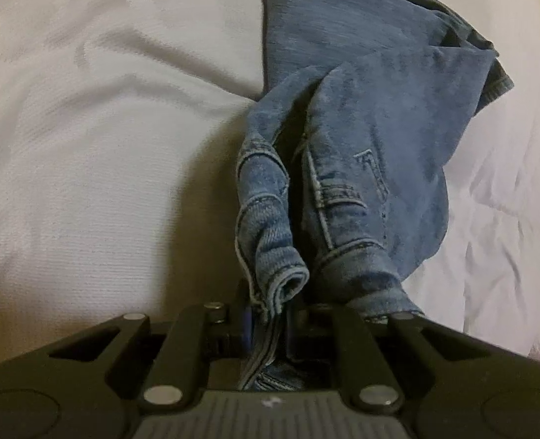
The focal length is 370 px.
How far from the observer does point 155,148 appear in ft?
0.560

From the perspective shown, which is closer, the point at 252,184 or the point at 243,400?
the point at 243,400

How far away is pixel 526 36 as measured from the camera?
481 mm

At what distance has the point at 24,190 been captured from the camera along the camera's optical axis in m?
0.128

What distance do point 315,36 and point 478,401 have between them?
0.230 meters

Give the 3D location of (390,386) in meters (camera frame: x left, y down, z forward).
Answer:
(-0.023, 0.032, 0.063)

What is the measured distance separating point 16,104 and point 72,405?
129 mm

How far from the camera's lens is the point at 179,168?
17.8 cm

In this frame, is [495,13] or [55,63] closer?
[55,63]

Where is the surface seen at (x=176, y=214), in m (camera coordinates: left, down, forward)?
(0.046, -0.002, 0.177)

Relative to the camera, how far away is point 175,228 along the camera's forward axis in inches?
6.95

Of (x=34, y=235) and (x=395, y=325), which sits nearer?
(x=395, y=325)

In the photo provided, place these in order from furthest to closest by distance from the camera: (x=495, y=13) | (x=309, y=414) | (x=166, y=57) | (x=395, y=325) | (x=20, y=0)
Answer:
(x=495, y=13)
(x=166, y=57)
(x=20, y=0)
(x=395, y=325)
(x=309, y=414)

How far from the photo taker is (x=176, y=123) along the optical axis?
0.178 meters

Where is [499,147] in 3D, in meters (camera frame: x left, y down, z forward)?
(-0.328, -0.101, 0.445)

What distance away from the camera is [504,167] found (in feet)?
1.575

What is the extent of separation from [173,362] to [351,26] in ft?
0.798

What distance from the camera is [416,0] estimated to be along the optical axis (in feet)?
0.845

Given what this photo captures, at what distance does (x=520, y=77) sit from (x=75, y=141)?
614 mm

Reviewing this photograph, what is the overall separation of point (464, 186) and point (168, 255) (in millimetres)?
407

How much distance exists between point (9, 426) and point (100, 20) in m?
0.172

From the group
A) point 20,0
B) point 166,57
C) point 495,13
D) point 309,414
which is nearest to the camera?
point 309,414

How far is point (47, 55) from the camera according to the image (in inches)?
5.13
